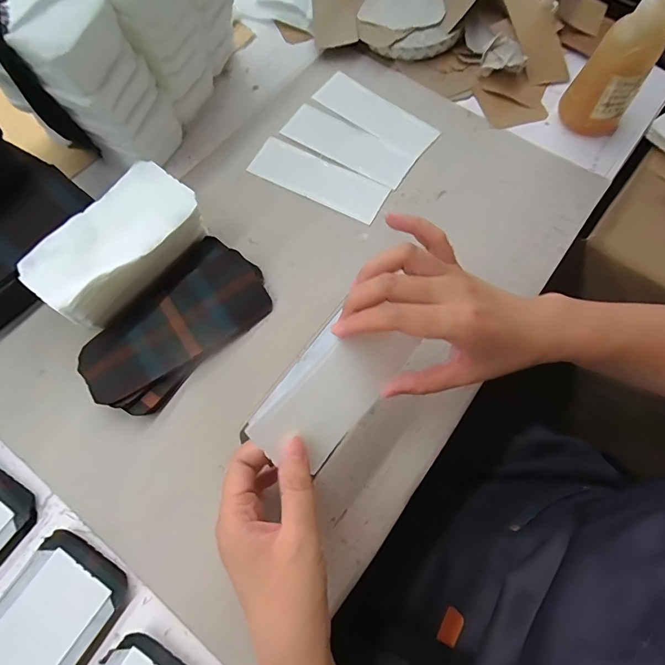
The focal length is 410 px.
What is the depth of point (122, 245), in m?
0.339
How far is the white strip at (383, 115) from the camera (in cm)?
47.3
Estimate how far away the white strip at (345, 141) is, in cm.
45.3
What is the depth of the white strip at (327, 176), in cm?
43.4
